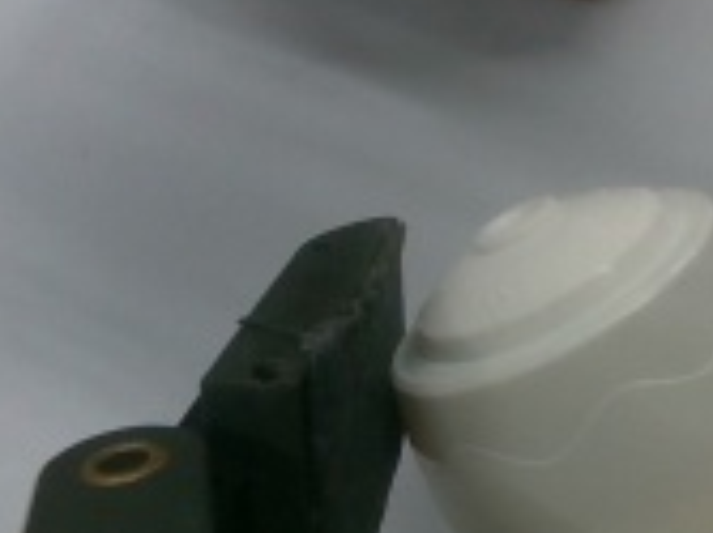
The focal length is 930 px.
Measured from the camera, the closer of the point at (710, 249) and the point at (420, 130) is the point at (710, 249).
Checking the white coffee capsule @ (638, 424) against the point at (352, 14), the farther from the camera turns out to be the point at (352, 14).
Out of the point at (390, 181) and the point at (629, 420), closest to the camera is the point at (629, 420).
From the camera's viewpoint, the farther of the point at (78, 394) and the point at (599, 483) is the point at (78, 394).
